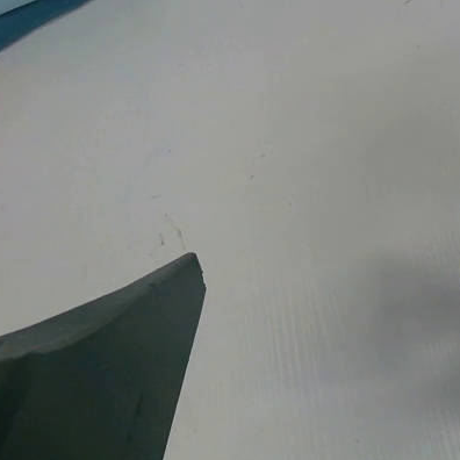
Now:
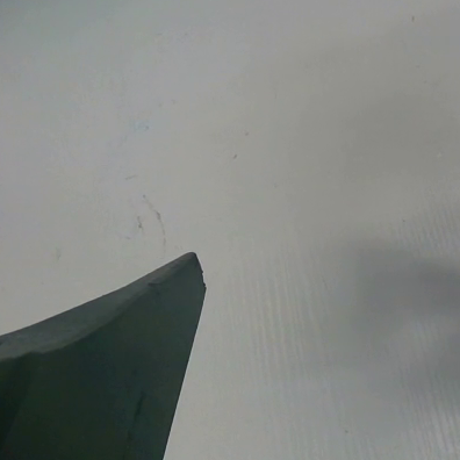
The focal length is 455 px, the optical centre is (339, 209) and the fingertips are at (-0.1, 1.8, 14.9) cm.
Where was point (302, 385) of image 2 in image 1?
[315, 397]
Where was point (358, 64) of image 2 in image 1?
[368, 91]
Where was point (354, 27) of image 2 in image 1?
[365, 56]
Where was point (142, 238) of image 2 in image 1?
[163, 254]
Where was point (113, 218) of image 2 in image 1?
[136, 236]
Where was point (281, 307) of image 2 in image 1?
[296, 321]
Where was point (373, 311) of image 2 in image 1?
[385, 327]
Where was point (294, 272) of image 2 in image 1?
[308, 288]
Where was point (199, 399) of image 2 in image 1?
[216, 409]
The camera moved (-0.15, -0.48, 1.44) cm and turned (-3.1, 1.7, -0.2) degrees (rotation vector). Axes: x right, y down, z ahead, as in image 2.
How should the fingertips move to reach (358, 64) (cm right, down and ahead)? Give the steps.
Same point in image 1: (368, 91)
Lens distortion: small
Corrected for the turn = (368, 91) rotated by (3.1, -1.7, 0.2) degrees = (355, 65)
Parallax in x = 355 - 358 = -3 px, too small to triangulate
Depth ≈ 27.5 cm
Right of the camera = (x - centre x) * depth / focal length = (358 - 339) * 27.5 / 455 = 1.1 cm
Down from the camera = (y - centre y) * depth / focal length = (64 - 209) * 27.5 / 455 = -8.8 cm
From the fingertips = (right, down, depth) - fingertips = (1.1, -8.8, 27.5) - (-0.1, 1.8, 14.9) = (1.2, -10.6, 12.6) cm
Would closing now pinch that exact spot? no
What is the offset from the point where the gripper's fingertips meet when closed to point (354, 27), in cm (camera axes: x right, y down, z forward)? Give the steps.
Same point in image 1: (365, 56)
Lens distortion: small
Corrected for the turn = (365, 56) rotated by (3.1, -1.7, 0.2) degrees = (352, 28)
Parallax in x = 352 - 354 = -2 px, too small to triangulate
Depth ≈ 27.9 cm
Right of the camera ≈ 1.0 cm
Down from the camera ≈ -11.3 cm
From the fingertips = (right, down, depth) - fingertips = (1.0, -11.3, 27.9) - (-0.1, 1.8, 14.9) = (1.1, -13.1, 13.0) cm
Would closing now pinch that exact spot? no
